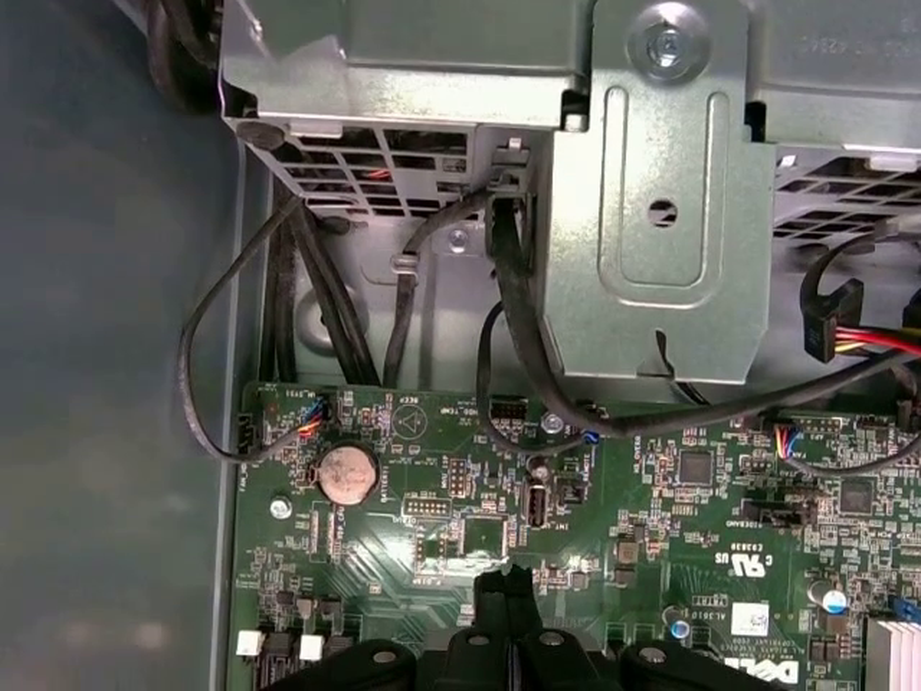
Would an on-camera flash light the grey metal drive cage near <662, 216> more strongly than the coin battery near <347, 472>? Yes
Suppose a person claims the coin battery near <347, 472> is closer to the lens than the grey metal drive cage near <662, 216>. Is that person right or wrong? Wrong
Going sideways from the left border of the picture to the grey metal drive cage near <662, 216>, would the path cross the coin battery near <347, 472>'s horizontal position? Yes
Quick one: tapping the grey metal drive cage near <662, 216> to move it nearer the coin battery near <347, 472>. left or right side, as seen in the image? Right
